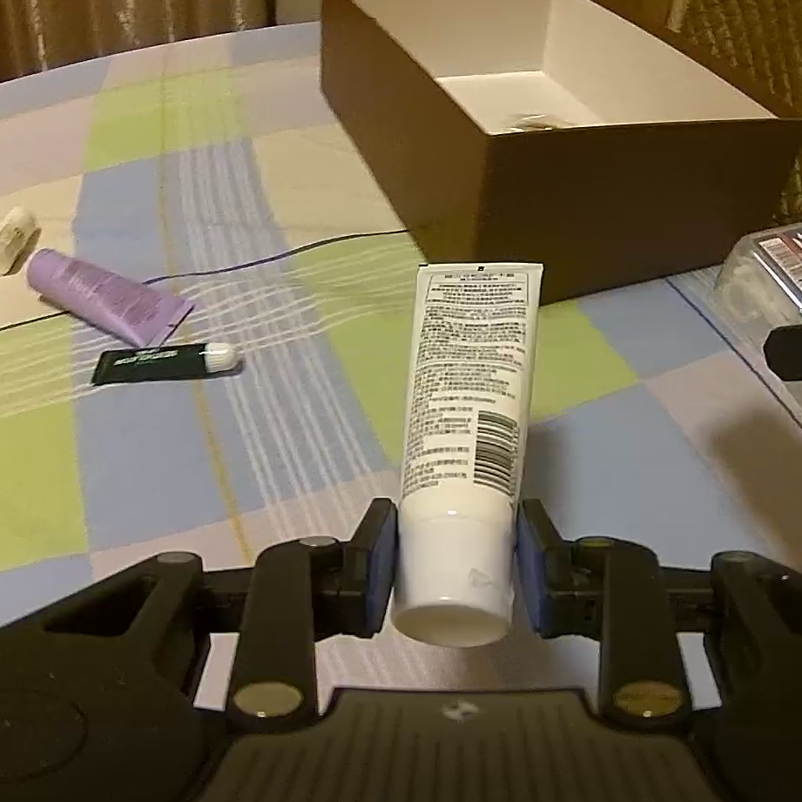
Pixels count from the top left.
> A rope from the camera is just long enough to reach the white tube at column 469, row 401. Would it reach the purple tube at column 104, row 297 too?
No.
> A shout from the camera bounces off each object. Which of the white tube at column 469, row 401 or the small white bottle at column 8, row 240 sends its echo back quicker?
The white tube.
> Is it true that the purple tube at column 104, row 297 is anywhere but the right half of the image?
Yes.
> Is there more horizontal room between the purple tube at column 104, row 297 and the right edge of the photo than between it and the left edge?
Yes.
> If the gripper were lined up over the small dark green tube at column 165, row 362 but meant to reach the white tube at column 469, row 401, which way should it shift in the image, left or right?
Right.
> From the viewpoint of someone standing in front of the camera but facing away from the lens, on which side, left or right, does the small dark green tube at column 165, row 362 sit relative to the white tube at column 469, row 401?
Left.
